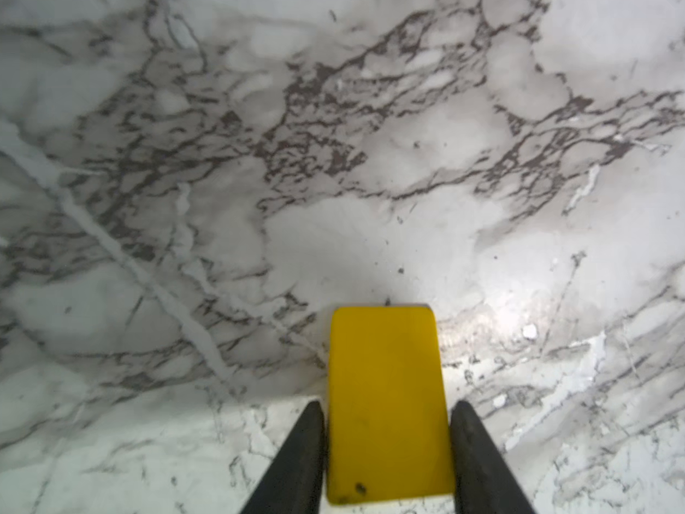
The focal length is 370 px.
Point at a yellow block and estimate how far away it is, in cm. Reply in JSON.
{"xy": [389, 423], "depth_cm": 8.7}
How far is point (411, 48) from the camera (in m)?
0.089
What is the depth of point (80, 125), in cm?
7.9
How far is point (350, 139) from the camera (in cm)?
9.1
